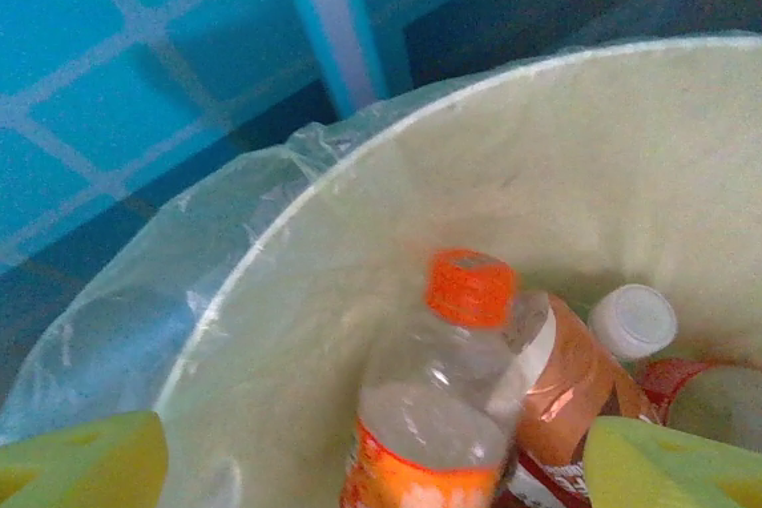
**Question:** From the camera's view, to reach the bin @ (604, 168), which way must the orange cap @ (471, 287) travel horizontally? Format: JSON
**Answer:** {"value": "right"}

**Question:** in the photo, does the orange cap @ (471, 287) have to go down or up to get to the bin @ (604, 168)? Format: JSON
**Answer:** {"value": "up"}

